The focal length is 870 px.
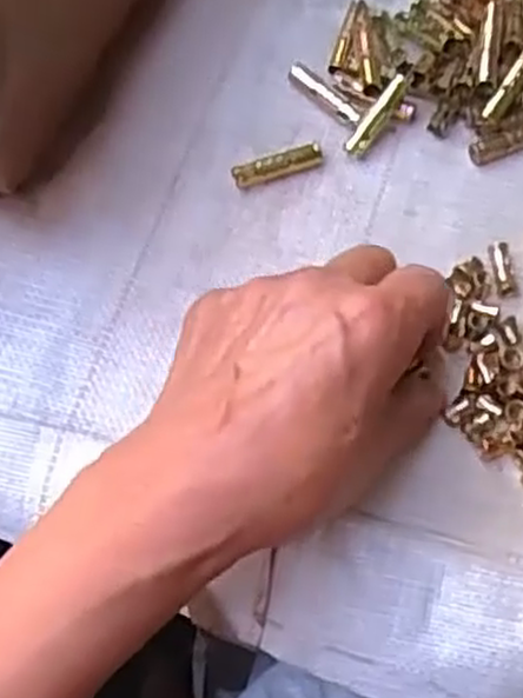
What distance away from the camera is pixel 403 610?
1.006 ft

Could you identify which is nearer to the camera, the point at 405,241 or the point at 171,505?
the point at 171,505

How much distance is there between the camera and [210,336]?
11.33 inches

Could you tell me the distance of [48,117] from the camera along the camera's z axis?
1.236ft

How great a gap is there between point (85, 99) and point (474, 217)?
17.7 centimetres

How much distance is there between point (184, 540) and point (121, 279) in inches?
5.65

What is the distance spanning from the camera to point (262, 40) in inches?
16.13

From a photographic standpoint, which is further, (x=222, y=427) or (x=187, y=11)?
(x=187, y=11)

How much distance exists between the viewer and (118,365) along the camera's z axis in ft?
1.133

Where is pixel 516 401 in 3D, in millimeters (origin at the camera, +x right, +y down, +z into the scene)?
(99, 21, 328)

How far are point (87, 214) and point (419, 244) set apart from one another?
139mm

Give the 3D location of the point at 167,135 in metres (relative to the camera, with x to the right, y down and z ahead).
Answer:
(-0.040, -0.092, 0.384)

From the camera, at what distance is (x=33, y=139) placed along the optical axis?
1.210 feet

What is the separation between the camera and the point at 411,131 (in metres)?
0.388

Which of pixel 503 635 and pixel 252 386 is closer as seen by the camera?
pixel 252 386

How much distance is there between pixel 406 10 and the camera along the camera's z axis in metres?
0.408

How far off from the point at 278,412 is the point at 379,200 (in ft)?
0.499

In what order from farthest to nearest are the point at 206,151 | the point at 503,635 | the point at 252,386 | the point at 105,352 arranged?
the point at 206,151, the point at 105,352, the point at 503,635, the point at 252,386

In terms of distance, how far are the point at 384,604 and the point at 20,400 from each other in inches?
6.14

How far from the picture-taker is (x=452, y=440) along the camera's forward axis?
13.00 inches

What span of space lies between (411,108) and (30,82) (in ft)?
0.525

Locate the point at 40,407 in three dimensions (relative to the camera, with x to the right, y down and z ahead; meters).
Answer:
(-0.083, 0.023, 0.336)

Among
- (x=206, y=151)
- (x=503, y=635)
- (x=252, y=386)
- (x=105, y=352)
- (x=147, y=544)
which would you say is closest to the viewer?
(x=147, y=544)
